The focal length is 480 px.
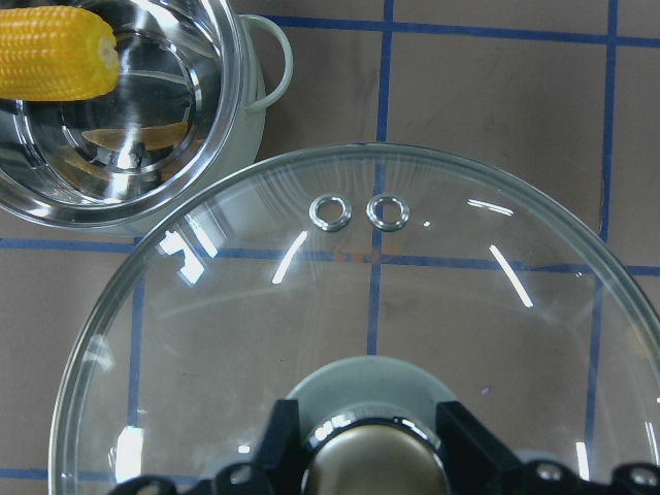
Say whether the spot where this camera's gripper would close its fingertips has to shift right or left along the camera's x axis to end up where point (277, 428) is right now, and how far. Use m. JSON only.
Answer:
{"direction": "left", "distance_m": 0.027}

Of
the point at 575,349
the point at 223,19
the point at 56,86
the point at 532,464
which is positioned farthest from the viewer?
the point at 575,349

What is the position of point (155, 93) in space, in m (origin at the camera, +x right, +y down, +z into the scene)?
(-0.164, -0.137, 0.431)

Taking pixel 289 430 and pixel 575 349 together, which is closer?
pixel 289 430

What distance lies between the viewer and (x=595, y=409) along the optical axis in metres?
0.441

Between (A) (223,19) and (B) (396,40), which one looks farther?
(B) (396,40)

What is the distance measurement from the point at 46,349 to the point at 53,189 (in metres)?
0.189

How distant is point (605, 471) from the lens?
401 mm

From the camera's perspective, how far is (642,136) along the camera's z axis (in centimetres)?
49.1

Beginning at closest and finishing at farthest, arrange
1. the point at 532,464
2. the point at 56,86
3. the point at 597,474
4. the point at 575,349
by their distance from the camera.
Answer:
the point at 532,464, the point at 56,86, the point at 597,474, the point at 575,349

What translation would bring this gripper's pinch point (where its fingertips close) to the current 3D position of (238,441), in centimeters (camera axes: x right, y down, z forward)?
(-5.8, 3.6, 7.2)

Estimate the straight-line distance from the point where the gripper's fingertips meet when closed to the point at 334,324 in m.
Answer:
0.230

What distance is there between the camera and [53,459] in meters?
0.194

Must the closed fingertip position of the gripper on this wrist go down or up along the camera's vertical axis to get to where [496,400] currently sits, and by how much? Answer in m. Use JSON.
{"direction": "down", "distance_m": 0.093}

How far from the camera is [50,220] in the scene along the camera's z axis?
13.97 inches

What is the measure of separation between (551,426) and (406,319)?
6.72 inches

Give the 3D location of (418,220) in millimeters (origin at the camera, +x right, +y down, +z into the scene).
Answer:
(40, -12, 233)

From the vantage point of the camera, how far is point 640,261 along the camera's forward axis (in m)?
0.495

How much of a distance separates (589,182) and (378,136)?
0.730 ft

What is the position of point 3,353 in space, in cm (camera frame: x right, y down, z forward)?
(-33.9, 11.1, 48.2)

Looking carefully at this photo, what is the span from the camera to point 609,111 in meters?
0.490

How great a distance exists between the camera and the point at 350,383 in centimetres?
15.6

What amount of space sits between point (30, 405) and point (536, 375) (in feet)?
1.674

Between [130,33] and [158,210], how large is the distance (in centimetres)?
18.7

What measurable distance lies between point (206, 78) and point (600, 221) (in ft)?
1.358

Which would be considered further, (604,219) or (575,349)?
(604,219)

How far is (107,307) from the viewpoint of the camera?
0.213m
